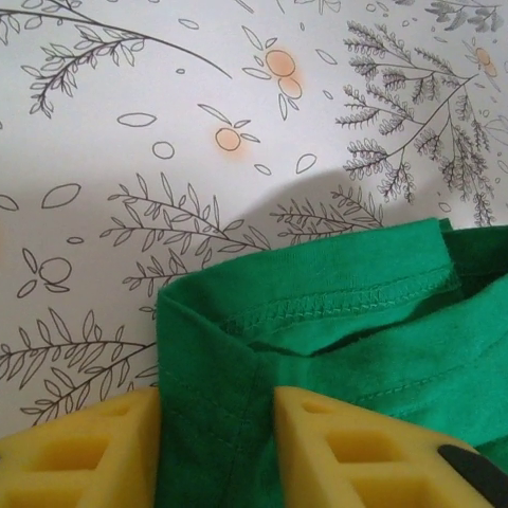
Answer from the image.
**Question:** Sideways adjustment for the green cloth at pixel column 412, row 322 in cm? Digits only. Positive means right.
**Answer:** +5.0

**Question:** Robot self-check: advance 4 cm in gripper direction; still short of the green cloth at pixel column 412, row 322? Answer yes or no.
**Answer:** No

